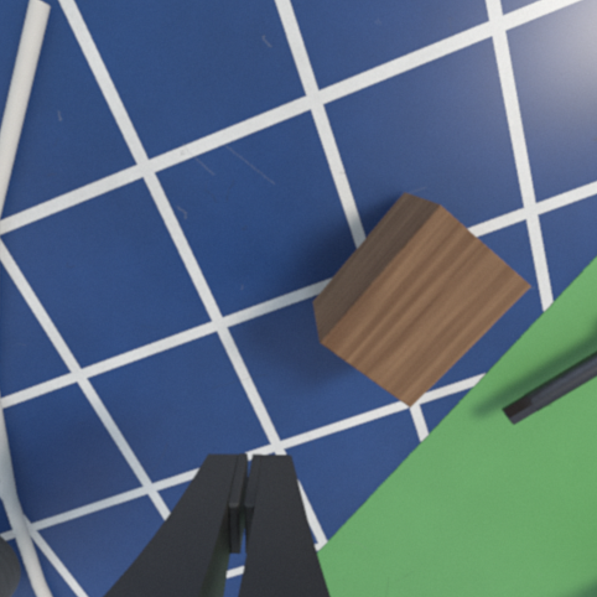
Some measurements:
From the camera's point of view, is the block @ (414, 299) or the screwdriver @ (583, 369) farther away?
screwdriver
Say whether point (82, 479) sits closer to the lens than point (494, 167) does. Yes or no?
no
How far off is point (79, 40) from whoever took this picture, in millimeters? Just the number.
130
